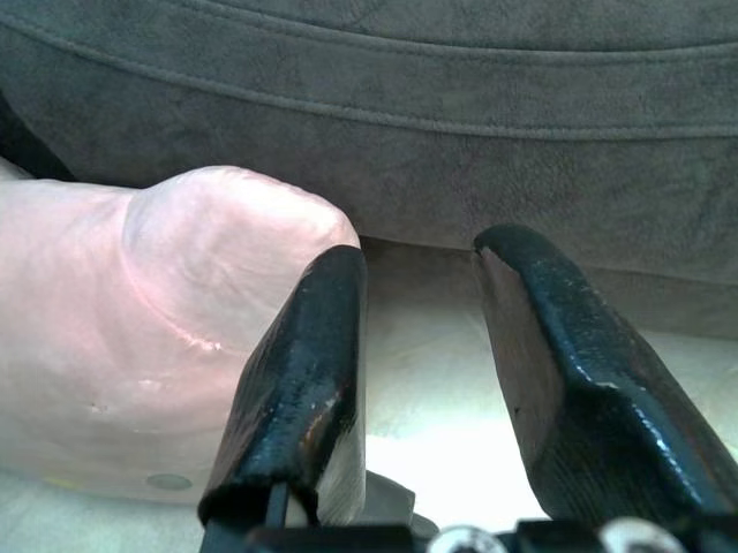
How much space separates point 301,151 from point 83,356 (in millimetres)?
175

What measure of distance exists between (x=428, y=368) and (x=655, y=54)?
39.3 centimetres

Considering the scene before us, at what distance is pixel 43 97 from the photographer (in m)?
0.256

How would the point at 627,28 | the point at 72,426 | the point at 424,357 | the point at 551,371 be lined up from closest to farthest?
the point at 551,371, the point at 627,28, the point at 72,426, the point at 424,357

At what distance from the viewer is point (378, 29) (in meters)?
0.215

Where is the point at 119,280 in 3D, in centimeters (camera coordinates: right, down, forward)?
(-14.2, 0.8, 26.4)

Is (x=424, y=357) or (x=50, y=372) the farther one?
(x=424, y=357)

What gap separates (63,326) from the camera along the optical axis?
266 mm

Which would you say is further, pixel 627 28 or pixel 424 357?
pixel 424 357

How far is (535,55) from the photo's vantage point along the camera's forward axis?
0.702 feet

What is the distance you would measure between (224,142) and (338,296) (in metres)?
0.221

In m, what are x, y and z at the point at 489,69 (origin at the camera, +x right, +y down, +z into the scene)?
(0.057, -0.093, 0.219)

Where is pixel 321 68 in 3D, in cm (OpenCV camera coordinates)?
(-2.3, -9.7, 22.8)

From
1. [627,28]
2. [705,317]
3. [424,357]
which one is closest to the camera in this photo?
[627,28]

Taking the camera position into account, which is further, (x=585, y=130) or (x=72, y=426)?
(x=72, y=426)

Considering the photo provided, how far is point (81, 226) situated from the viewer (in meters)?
0.270

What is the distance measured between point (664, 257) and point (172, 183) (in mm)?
307

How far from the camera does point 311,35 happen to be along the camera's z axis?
0.720 feet

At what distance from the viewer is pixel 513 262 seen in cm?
7.3

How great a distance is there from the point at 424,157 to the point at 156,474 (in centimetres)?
30.8

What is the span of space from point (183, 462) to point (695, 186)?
14.68 inches

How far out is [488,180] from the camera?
0.861 feet

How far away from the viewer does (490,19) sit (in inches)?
8.21
